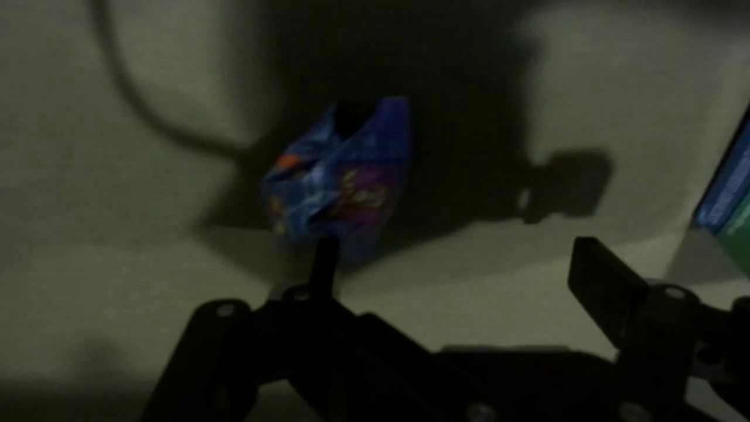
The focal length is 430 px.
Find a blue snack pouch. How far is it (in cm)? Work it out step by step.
Position in the image: (334, 180)
Edges: (291, 144), (401, 194)
Size in the image = sqrt((401 - 291)^2 + (194 - 144)^2) = 121 px
True size ≈ 4.3 cm
Distance = focal length * true size / size in the image = 430 * 4.3 / 121 = 15.3 cm
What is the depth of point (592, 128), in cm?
17.0
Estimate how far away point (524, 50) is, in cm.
14.9
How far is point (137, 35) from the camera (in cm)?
14.0
